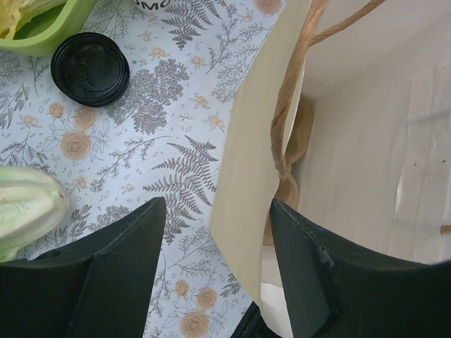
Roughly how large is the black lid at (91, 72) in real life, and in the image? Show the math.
Real span ≈ 9.6 cm
Endpoints: (68, 38), (111, 102)
Apparent span = √((111 − 68)² + (102 − 38)²) = 77 px
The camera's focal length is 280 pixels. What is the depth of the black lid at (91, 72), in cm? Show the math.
Distance = focal length × real span ÷ apparent span = 280 × 9.6 ÷ 77 = 34.9 cm
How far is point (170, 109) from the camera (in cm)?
40.5
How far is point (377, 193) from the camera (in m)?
0.249
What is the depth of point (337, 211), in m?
0.295
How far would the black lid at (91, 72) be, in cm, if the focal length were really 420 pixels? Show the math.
Distance = focal length × real span ÷ apparent span = 420 × 9.6 ÷ 77 = 52.4 cm
